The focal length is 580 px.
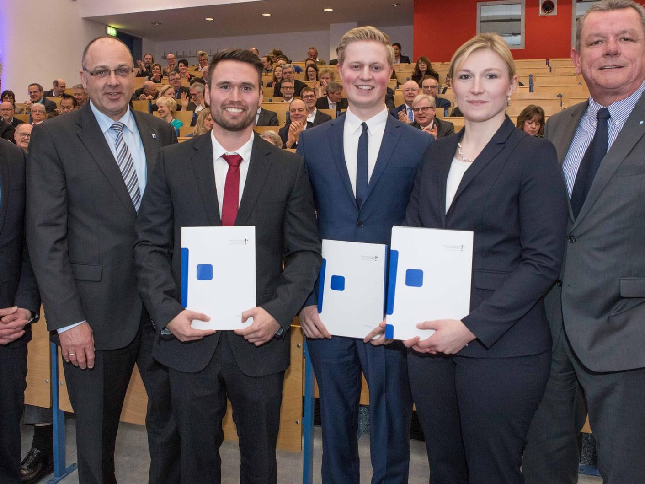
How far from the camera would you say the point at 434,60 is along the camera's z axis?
13.8 metres

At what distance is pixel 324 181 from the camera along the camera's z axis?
1.94 metres

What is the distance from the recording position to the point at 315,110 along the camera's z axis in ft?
23.4

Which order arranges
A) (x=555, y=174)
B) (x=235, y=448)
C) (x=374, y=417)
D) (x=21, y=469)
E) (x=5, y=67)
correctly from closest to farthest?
(x=555, y=174), (x=374, y=417), (x=21, y=469), (x=235, y=448), (x=5, y=67)

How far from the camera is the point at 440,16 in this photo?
1346cm

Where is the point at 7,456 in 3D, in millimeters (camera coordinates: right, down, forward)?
(-1126, 767, 2067)

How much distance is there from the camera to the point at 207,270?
174 cm

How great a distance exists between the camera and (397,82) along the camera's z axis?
10.5m

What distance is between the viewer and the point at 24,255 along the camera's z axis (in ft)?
6.63

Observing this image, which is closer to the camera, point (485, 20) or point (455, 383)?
point (455, 383)

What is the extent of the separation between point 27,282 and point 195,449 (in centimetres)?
83

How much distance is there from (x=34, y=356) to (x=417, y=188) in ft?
6.39

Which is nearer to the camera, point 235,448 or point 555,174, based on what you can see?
point 555,174

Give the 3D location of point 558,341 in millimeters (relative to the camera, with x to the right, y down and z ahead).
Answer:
(693, 292, 1733)

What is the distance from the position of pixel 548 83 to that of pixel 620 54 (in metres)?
7.74

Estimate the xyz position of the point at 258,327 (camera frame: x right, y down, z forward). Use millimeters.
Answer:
(-190, 253, 1729)

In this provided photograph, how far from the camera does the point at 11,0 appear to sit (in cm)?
1252

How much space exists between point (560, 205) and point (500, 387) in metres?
0.51

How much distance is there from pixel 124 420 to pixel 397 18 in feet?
46.6

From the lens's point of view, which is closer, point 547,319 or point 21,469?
point 547,319

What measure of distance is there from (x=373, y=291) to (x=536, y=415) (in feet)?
2.05

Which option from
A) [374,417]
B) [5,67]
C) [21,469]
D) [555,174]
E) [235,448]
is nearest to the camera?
[555,174]

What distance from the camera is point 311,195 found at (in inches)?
75.3
